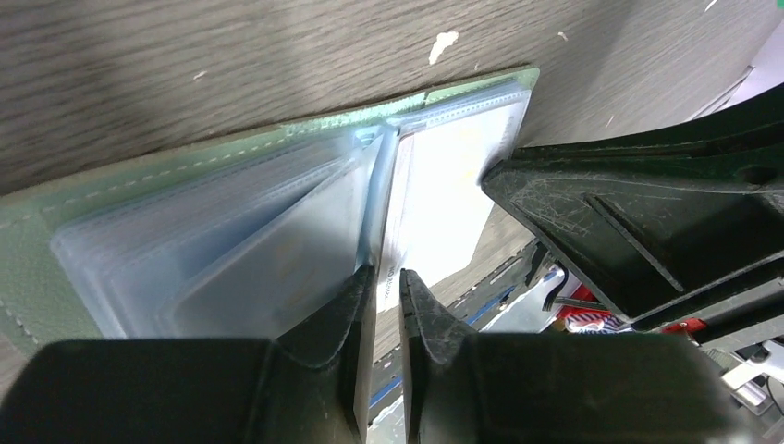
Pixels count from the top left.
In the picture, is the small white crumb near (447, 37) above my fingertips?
Yes.
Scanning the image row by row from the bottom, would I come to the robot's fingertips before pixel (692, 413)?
No.
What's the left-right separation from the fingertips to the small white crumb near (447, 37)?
17 millimetres right, roughly.
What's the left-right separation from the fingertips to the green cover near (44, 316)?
68 millimetres left, roughly.
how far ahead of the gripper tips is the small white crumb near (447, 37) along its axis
Roughly 23 millimetres ahead of the tips.
